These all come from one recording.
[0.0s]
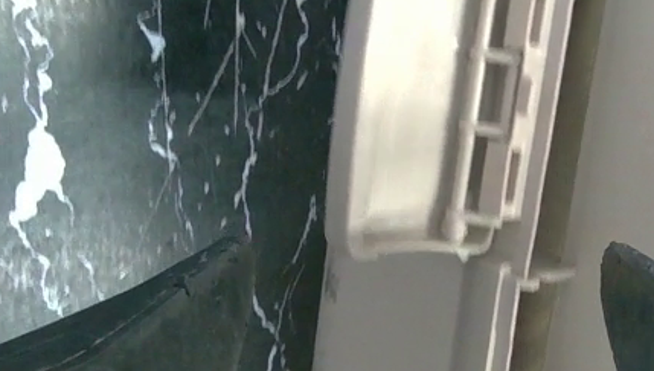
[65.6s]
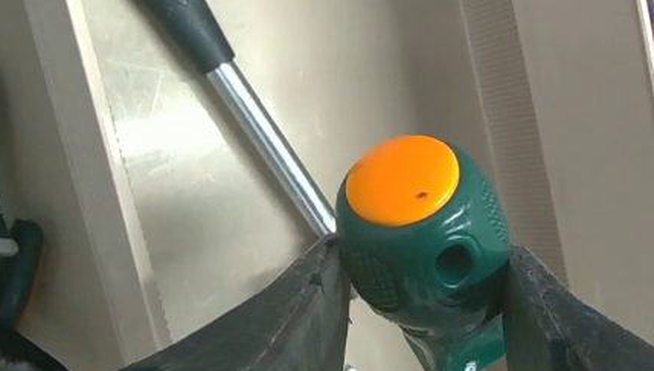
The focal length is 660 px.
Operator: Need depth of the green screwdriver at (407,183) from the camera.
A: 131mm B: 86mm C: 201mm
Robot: A
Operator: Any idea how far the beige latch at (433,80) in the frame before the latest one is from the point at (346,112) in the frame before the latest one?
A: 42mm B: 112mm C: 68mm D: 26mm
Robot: D
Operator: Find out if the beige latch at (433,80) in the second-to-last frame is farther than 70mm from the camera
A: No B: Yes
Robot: B
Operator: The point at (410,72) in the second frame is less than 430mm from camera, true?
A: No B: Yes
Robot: B
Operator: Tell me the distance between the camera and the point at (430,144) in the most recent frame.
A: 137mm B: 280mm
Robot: A
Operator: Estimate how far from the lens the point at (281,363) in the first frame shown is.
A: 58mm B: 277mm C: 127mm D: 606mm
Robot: B
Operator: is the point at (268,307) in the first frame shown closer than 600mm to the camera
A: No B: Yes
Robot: B
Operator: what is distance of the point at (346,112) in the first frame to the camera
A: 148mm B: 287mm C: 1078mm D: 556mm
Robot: A
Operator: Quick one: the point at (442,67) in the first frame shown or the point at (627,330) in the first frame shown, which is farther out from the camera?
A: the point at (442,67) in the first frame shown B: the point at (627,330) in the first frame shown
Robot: A
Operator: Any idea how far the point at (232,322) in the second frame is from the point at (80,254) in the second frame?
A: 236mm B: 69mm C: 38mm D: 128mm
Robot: A
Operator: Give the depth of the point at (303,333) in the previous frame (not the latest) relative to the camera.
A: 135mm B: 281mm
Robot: B
